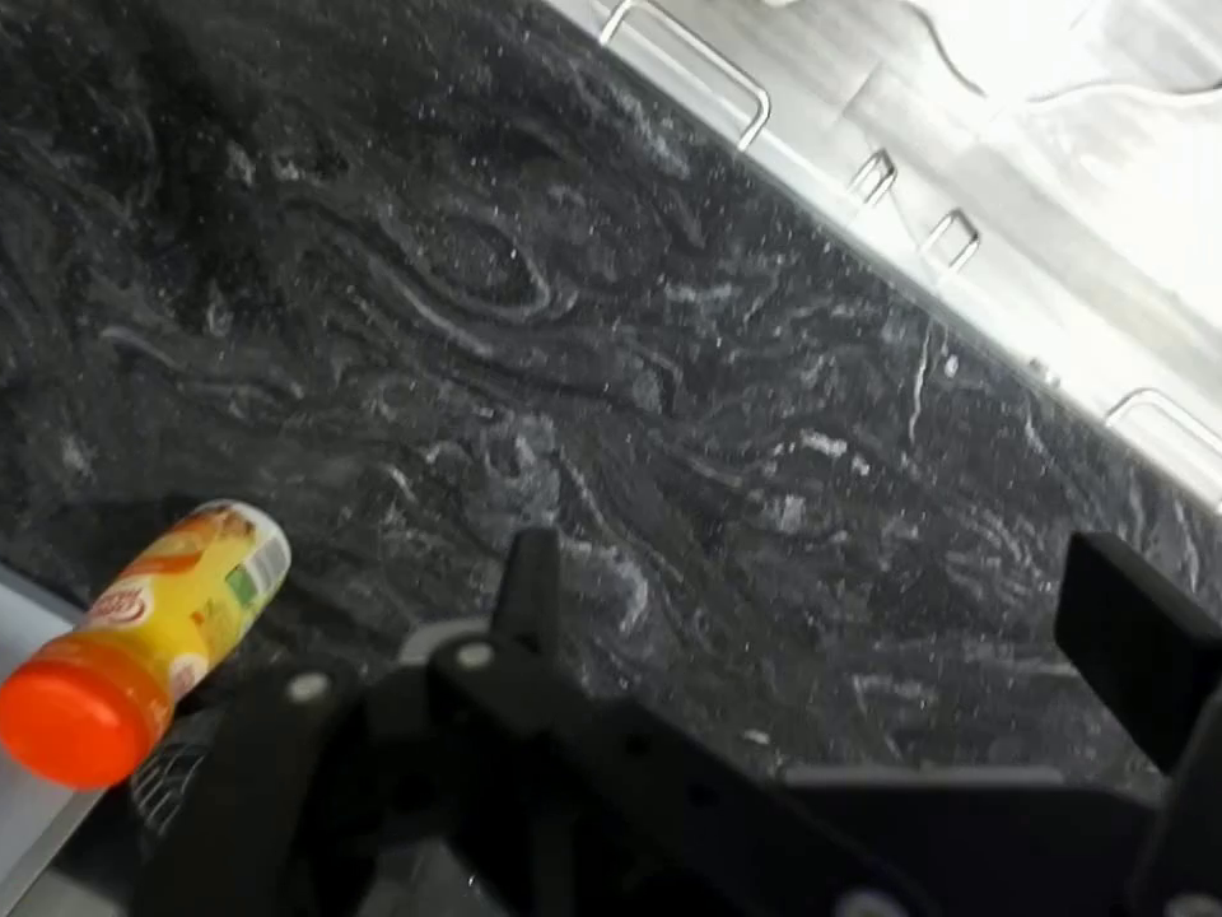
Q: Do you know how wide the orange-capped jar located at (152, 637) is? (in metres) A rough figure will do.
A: Approximately 0.06 metres
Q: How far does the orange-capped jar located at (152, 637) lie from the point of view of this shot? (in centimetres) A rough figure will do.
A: Approximately 44 centimetres
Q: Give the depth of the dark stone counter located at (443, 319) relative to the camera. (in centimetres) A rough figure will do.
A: Approximately 47 centimetres
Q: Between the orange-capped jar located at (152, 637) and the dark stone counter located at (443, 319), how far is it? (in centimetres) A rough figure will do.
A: Approximately 21 centimetres
